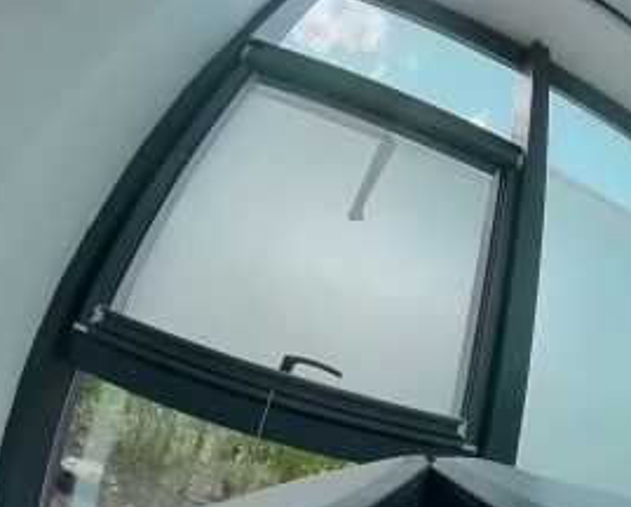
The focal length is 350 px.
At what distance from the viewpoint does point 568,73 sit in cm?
112.5

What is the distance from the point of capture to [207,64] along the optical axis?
85.3 centimetres

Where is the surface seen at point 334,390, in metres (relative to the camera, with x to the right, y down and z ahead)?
(0.027, 0.253, 0.631)

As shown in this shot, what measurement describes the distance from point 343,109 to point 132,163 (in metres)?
0.527

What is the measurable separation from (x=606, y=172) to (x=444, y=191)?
0.749 meters

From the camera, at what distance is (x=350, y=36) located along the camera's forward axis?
113.9 cm

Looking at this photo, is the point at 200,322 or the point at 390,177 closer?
the point at 200,322

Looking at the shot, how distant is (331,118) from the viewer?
0.952 metres

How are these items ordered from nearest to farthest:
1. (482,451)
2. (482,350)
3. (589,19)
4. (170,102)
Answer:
(482,451), (482,350), (170,102), (589,19)

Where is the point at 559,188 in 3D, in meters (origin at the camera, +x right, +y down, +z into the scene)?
(0.742, -0.220, 0.918)

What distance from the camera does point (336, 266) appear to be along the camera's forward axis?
792mm

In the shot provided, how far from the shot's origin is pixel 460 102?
106.7 cm

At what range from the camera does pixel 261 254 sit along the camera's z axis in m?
0.793

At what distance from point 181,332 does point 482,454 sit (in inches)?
25.34

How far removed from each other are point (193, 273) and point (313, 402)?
1.210ft

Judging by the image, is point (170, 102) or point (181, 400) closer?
point (181, 400)

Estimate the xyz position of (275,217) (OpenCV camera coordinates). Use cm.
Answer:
(-9.1, -8.3, 82.9)

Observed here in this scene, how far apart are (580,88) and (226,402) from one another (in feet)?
5.381

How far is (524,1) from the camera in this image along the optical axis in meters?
0.996

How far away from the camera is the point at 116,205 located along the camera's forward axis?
2.310 ft

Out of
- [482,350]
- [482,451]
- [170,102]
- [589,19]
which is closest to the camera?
[482,451]

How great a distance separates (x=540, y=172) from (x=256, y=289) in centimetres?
79.2
